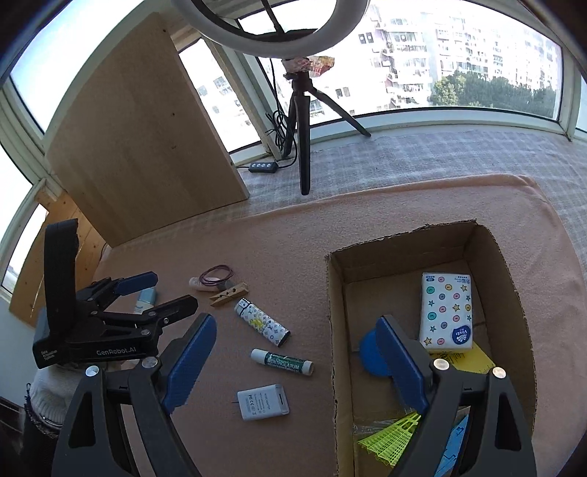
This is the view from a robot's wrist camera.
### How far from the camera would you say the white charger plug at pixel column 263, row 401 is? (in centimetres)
Depth: 19 cm.

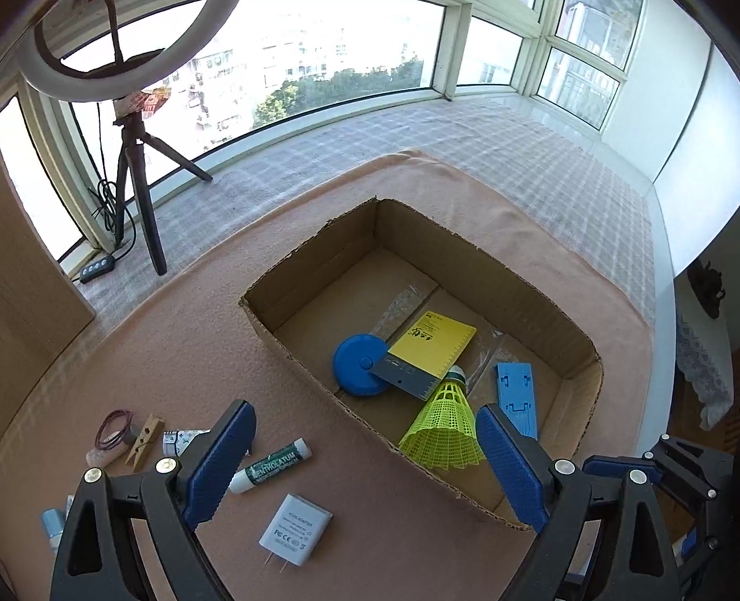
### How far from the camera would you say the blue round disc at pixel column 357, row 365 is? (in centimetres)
Depth: 22 cm.

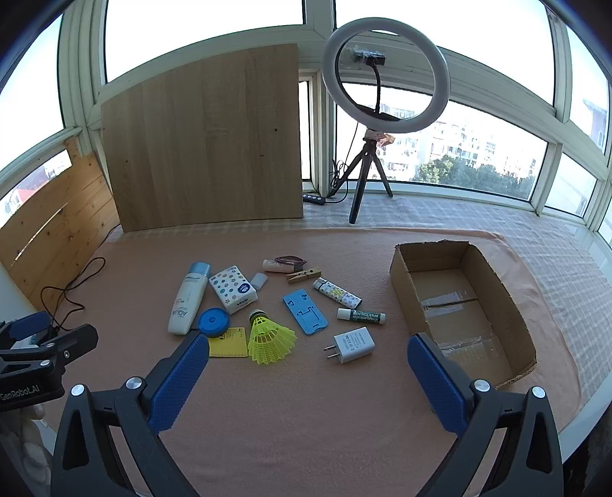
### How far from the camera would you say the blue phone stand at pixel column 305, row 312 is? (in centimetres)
Depth: 35 cm.

